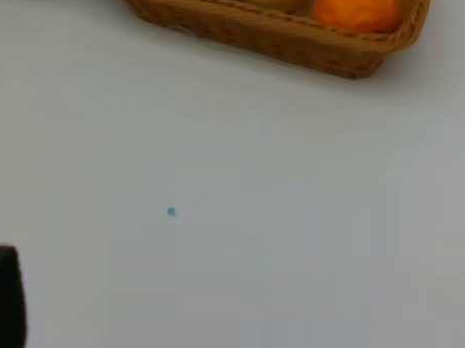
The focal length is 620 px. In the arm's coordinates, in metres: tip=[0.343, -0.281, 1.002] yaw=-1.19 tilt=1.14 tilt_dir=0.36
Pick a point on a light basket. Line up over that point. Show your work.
Light basket: pixel (270, 27)
Spot straight below the gripper: below the picture
Offset right in the picture ≈ 0.039 m
Offset up in the picture ≈ 0.320 m
Picture right, in the arm's axes = (cos(yaw), sin(yaw)) = (cos(-1.19), sin(-1.19)) = (0.372, -0.928)
Picture up, in the arm's axes = (-sin(yaw), cos(yaw)) = (0.928, 0.372)
Move = offset right × picture right + offset up × picture up = 0.039 × (0.372, -0.928) + 0.320 × (0.928, 0.372) = (0.311, 0.083) m
Target = tip + move = (0.343, -0.281) + (0.311, 0.083) = (0.654, -0.198) m
Length of the move = √(0.311² + 0.083²) = 0.322 m
Lined up before moving (within 0.02 m)? 0.322 ≥ 0.02, so no
